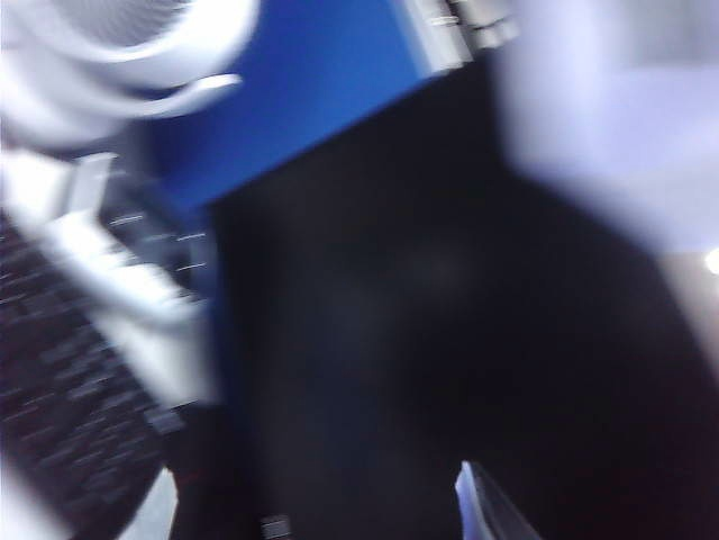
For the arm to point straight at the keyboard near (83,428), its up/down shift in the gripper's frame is 10 inches down.
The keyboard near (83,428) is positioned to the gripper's left.
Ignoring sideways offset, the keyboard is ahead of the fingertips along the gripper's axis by 9 inches.
